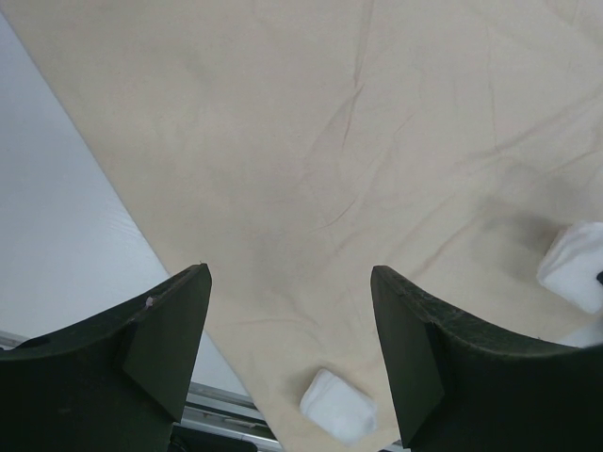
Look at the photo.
How far is pixel (177, 143) from me, looking through this camera?
(A) 12 inches
(B) 46 inches
(C) 6 inches
(D) 24 inches
-> A
How far is pixel (325, 135) from me, looking through this camera?
(A) 21 inches
(B) 13 inches
-> B
How far is pixel (350, 50) from me, looking through this camera?
(A) 57 inches
(B) 13 inches
(C) 27 inches
(D) 6 inches
-> B
How far is pixel (254, 82) from me, looking through this camera?
(A) 7 inches
(B) 12 inches
-> B
How far is pixel (149, 378) from me, looking through this camera?
(A) 7 inches
(B) 4 inches
-> B
How far is pixel (200, 151) from me, looking through this camera?
(A) 7 inches
(B) 24 inches
(C) 13 inches
(D) 45 inches
-> C
How distant is pixel (325, 135) from pixel (254, 82)?
(A) 3 inches
(B) 11 inches
(C) 2 inches
(D) 6 inches
-> A
